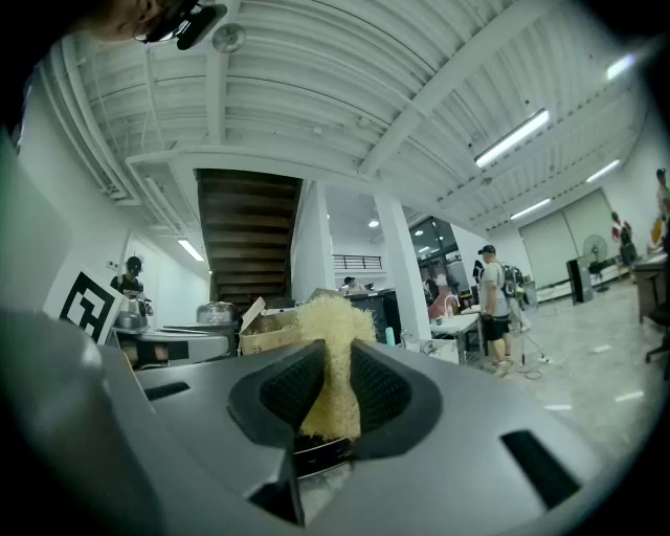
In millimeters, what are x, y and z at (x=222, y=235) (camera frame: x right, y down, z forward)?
(-1602, -425, 1920)

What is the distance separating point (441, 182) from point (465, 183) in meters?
0.526

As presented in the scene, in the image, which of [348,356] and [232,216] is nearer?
[348,356]

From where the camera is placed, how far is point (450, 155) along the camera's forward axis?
163.1cm

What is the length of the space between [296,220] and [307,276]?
86.4 centimetres

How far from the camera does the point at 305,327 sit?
12.1 cm

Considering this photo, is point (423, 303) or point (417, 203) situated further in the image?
point (417, 203)

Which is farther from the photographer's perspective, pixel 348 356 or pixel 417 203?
pixel 417 203

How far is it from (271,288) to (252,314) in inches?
72.41

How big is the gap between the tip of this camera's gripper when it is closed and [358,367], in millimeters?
29

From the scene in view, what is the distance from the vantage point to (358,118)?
1.232 metres

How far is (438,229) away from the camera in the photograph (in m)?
4.576

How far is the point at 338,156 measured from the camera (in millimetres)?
1672

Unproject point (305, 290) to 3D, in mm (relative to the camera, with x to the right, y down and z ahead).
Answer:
(-406, 323, 1992)

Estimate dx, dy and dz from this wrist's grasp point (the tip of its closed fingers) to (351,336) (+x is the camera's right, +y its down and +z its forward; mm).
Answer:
(17, -1, 2)

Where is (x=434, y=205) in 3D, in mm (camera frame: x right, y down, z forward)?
(1807, -1101, 2553)

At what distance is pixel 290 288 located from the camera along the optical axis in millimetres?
2843

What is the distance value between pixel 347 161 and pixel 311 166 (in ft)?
1.653

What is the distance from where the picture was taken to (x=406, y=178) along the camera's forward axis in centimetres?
210.7

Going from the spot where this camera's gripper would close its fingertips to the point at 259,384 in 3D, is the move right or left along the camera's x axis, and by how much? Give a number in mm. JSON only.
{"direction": "left", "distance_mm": 25}

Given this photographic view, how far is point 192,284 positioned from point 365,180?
4217mm

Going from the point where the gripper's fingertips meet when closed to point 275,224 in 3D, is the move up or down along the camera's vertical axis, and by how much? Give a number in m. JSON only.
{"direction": "up", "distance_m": 0.616}

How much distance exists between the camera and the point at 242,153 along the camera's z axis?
1.182 m

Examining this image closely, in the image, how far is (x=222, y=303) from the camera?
5.899 feet

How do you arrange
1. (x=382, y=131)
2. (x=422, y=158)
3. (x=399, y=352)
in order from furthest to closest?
(x=422, y=158)
(x=382, y=131)
(x=399, y=352)

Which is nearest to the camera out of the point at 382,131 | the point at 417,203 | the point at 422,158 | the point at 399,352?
the point at 399,352

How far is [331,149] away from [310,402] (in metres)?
2.100
